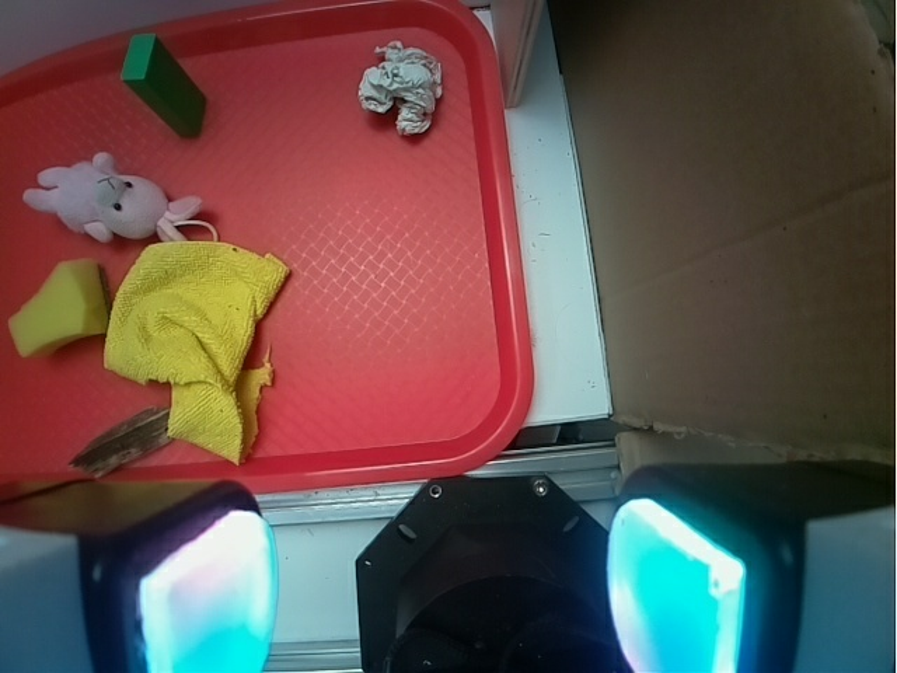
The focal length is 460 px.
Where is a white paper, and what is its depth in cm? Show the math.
Position in the image: (400, 89)
Opposite edges: (366, 70), (435, 104)
Apparent size = √((435 - 366)² + (104 - 70)²) = 77 px
Physical size ≈ 4.9 cm
Distance = focal length × physical size / apparent size = 460 × 4.9 / 77 = 29.3 cm
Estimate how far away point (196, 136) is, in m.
0.313
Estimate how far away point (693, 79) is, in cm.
16.8
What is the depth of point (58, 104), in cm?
31.8
